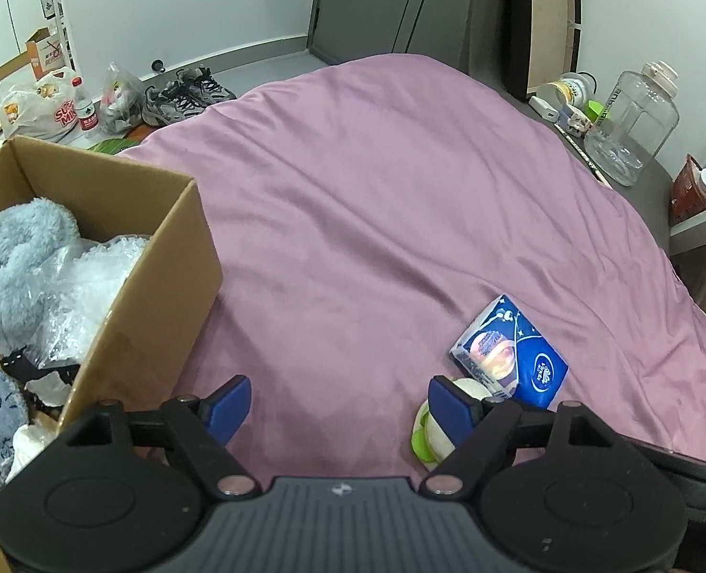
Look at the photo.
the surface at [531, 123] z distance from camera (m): 0.356
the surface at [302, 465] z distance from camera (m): 0.163
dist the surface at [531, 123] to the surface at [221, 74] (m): 1.155
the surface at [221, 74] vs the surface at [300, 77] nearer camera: surface at [300, 77]
